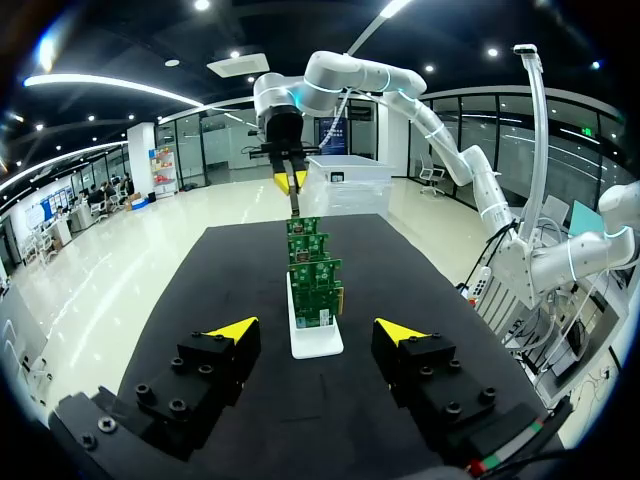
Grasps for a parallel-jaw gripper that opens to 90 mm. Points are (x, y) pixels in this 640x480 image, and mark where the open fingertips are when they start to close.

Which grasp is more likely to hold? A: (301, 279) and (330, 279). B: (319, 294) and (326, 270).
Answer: B

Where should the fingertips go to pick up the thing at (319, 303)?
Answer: [[285, 284], [346, 280]]

